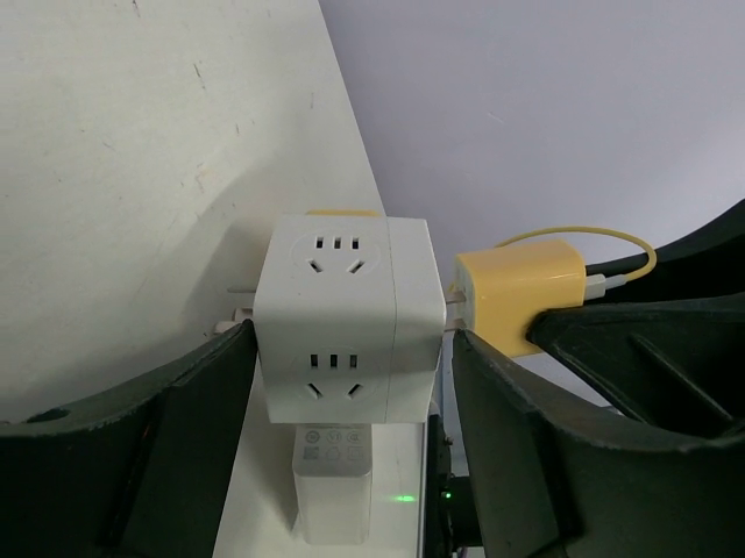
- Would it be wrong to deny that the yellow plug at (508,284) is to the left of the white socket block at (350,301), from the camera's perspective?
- no
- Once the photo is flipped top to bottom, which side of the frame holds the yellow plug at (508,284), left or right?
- right
